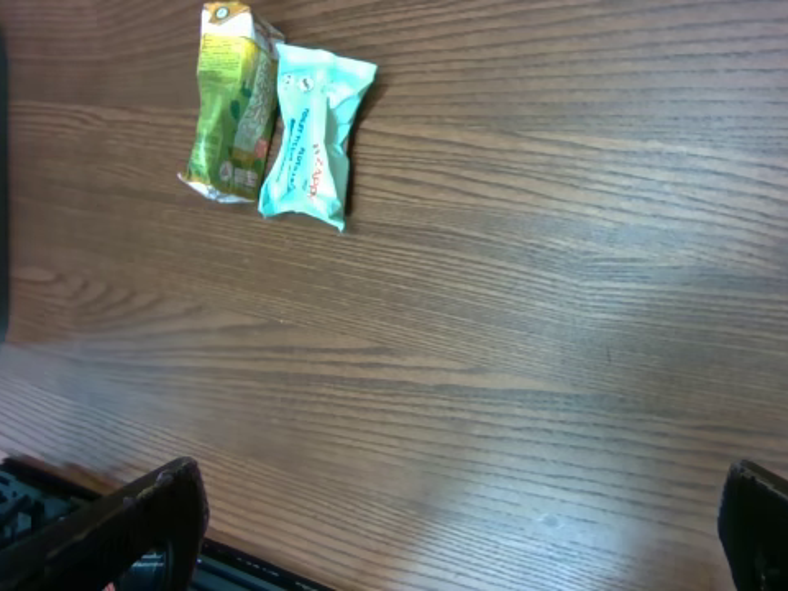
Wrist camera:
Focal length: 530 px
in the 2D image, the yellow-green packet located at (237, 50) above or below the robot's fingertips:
above
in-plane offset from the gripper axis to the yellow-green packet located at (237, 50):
15.5 cm to the left and 7.2 cm up
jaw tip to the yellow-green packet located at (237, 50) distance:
37.0 cm
